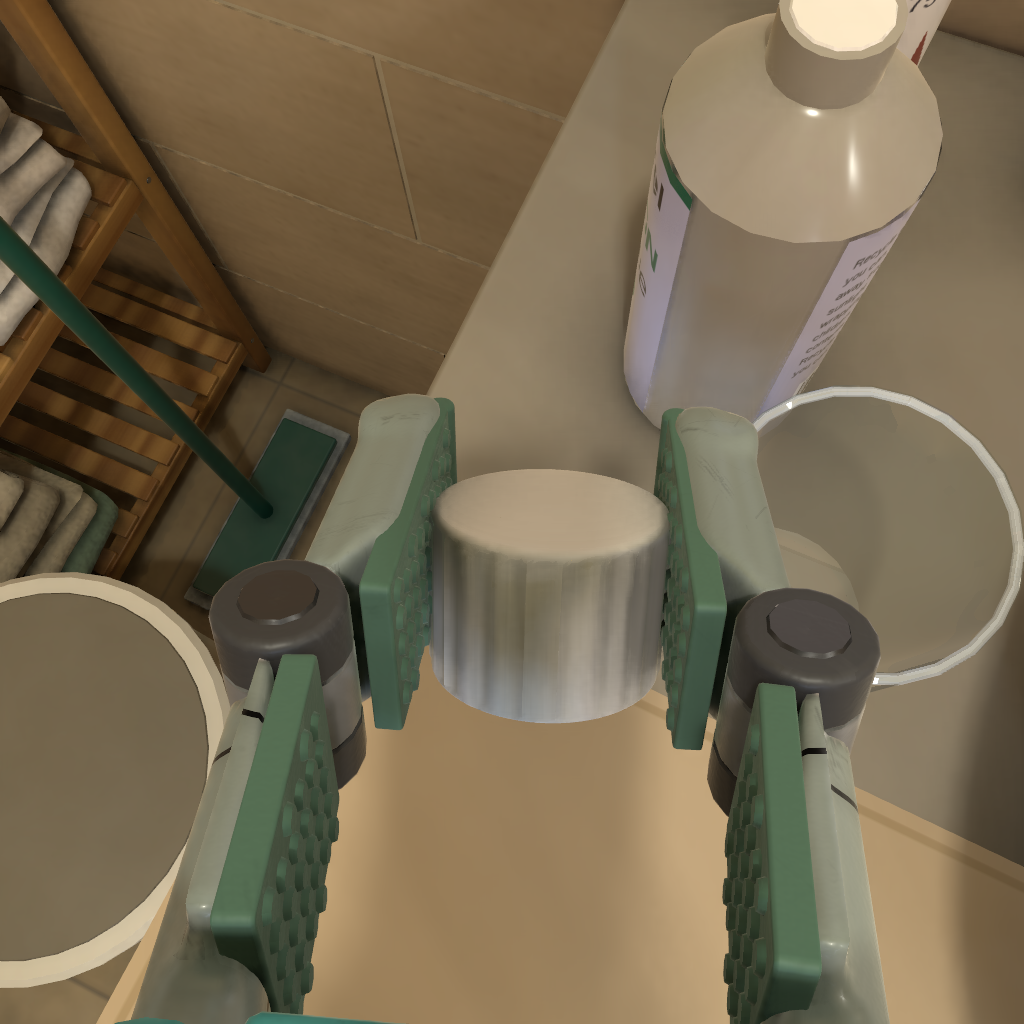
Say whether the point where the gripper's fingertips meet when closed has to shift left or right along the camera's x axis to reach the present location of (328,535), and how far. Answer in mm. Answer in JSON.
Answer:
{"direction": "left", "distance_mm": 27}

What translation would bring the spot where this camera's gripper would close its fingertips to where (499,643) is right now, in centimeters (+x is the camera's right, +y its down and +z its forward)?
(-0.7, 1.4, -1.6)

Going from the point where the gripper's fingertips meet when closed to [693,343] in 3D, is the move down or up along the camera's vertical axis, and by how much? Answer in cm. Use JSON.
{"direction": "up", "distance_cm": 5.1}

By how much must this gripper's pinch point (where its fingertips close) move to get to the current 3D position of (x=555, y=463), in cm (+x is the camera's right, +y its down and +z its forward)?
(1.0, -2.0, 21.5)

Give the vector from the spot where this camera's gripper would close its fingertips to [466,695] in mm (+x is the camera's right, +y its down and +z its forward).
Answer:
(-11, 22, -10)

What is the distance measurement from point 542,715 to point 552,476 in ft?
0.119

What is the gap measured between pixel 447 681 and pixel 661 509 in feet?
0.121

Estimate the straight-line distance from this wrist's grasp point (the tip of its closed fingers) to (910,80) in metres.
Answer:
0.155

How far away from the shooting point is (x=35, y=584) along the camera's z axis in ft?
2.227

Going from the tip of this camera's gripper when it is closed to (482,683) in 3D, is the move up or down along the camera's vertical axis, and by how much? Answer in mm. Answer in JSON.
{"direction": "down", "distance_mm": 20}

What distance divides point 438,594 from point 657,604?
2.9 centimetres

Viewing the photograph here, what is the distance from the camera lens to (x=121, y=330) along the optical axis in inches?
46.77

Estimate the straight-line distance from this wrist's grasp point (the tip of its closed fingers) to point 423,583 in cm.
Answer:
2.1

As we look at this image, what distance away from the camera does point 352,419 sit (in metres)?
1.141

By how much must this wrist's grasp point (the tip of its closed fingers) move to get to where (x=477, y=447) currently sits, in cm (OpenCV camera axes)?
(-1.8, -2.6, 21.8)

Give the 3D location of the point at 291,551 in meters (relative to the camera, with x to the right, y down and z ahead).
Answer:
(-0.250, 0.045, 1.089)

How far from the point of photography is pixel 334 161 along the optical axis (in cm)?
70.6

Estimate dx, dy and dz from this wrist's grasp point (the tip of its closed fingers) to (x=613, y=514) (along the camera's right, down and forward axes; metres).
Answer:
(0.008, -0.002, -0.009)

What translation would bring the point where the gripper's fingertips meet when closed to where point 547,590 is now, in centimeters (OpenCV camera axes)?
(-0.1, 0.7, -1.9)

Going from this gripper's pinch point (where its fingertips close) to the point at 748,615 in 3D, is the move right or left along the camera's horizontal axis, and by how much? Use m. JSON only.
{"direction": "right", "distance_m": 0.020}
